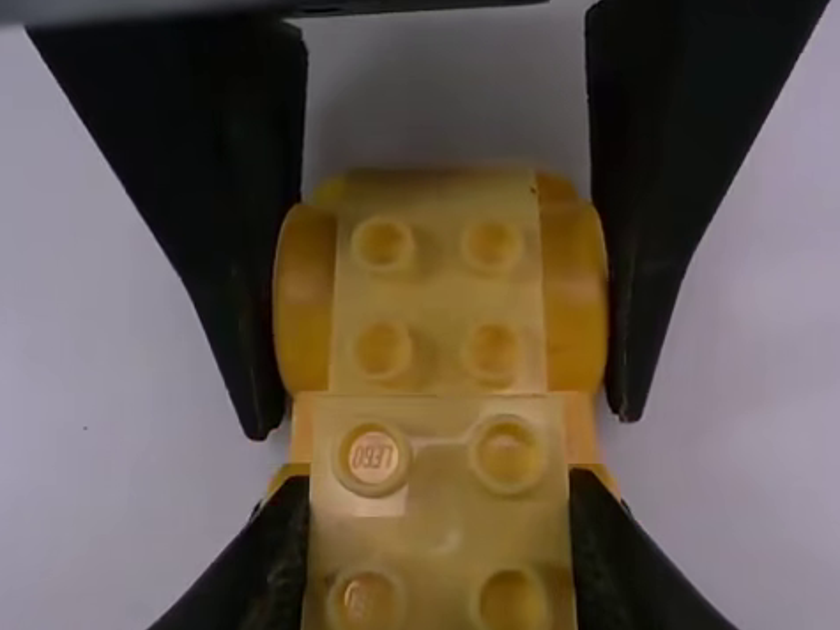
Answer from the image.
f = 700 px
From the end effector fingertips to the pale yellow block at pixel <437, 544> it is 0.012 m.
